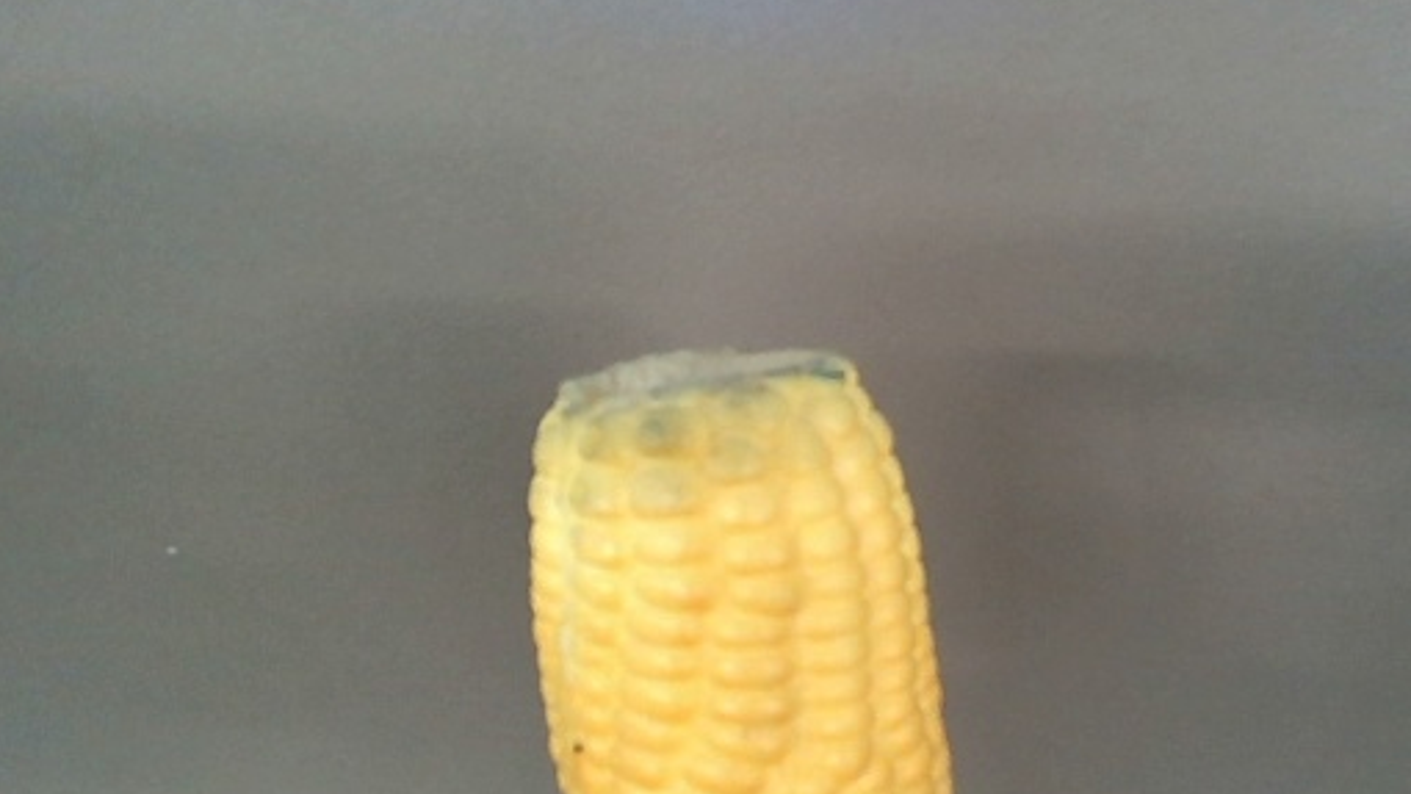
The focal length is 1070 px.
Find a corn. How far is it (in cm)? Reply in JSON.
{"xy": [731, 618], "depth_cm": 10.4}
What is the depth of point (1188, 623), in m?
0.215
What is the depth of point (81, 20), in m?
0.178
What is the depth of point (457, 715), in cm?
22.8
